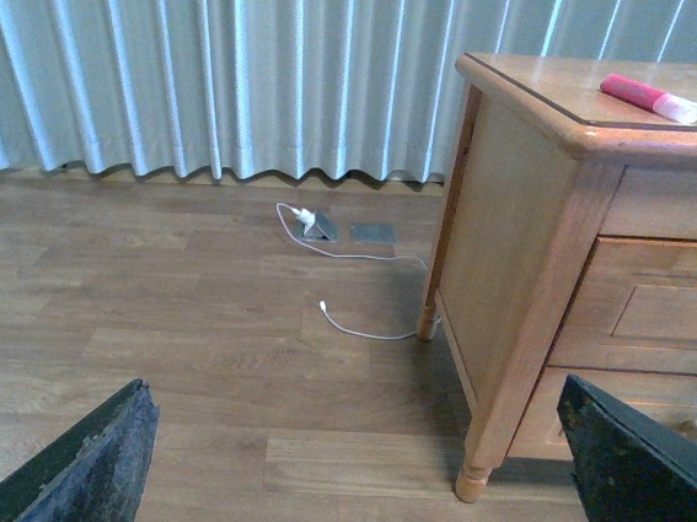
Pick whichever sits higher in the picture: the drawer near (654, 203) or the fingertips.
the drawer near (654, 203)
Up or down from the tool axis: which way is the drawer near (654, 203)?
down
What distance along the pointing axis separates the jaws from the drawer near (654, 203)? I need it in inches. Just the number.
12.5
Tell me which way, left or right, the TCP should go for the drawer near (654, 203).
right
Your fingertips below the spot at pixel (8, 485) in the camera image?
no
